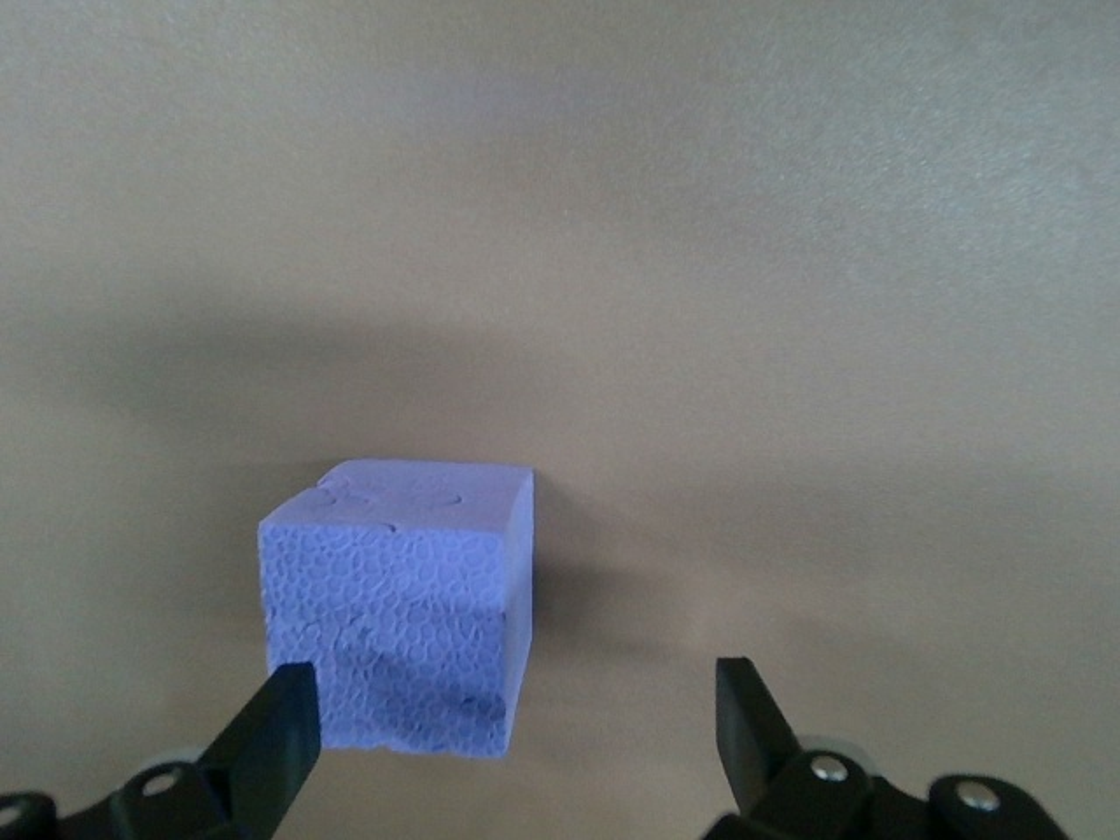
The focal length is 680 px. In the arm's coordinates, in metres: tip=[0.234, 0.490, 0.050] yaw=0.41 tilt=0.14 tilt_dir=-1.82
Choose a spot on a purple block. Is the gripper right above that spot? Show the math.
Purple block: pixel (399, 630)
Going straight down, the gripper lands at: (519, 669)
Error right in the image ~ -0.026 m
Error up in the image ~ 0.017 m
Image right, in the arm's axes = (cos(yaw), sin(yaw)) = (cos(0.41), sin(0.41)) = (0.917, 0.399)
Image up, in the arm's axes = (-sin(yaw), cos(yaw)) = (-0.399, 0.917)
Move = error right * image right + error up * image up = -0.026 * (0.917, 0.399) + 0.017 * (-0.399, 0.917) = (-0.031, 0.005) m
Goal = tip + move = (0.234, 0.490) + (-0.031, 0.005) = (0.203, 0.495) m
Distance to move = sqrt((-0.031)**2 + 0.005**2) = 0.031 m
Lined up (within 0.02 m)? 0.031 >= 0.02, so no
